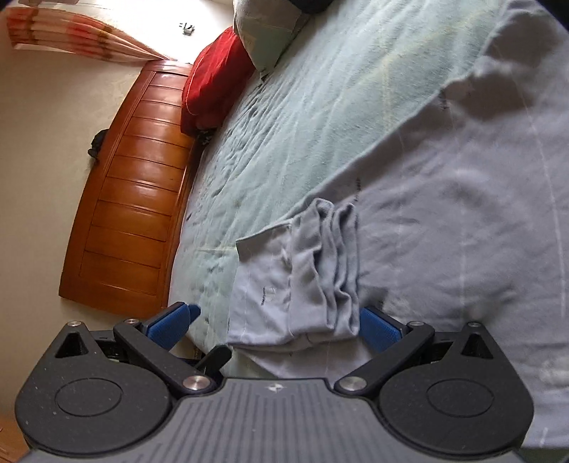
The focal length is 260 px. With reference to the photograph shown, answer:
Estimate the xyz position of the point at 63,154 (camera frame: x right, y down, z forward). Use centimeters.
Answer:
(-115.9, -49.6, 103.3)

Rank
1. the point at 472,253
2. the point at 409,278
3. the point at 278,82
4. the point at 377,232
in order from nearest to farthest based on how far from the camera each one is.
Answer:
the point at 472,253 → the point at 409,278 → the point at 377,232 → the point at 278,82

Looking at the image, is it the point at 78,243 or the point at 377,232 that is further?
the point at 78,243

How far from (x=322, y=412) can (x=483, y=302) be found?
8.9 centimetres

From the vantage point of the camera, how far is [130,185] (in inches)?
44.21

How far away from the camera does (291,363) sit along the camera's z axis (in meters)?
0.20

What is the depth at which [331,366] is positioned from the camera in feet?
0.52

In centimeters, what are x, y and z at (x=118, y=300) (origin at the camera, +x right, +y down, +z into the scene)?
(-71.1, 24.8, 102.7)

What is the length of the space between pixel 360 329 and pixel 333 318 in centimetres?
1.9

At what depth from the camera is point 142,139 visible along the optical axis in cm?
117.2

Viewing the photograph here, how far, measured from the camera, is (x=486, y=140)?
0.09 meters

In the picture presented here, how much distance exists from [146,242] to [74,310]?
20.64 inches

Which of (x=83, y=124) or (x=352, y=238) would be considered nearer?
(x=352, y=238)

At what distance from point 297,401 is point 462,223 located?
10.9 centimetres

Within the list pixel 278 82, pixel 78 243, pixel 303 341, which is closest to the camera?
pixel 303 341

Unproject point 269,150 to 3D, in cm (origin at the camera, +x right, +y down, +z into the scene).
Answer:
(-1.2, -14.4, 38.4)

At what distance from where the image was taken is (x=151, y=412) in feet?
0.15

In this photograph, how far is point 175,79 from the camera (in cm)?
127.9

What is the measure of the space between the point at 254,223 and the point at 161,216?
95.9 centimetres

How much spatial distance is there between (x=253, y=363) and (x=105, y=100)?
5.369 feet

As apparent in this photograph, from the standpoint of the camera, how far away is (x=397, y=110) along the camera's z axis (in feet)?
0.52

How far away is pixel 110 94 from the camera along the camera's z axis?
3.802ft

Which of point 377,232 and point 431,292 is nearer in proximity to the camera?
point 431,292
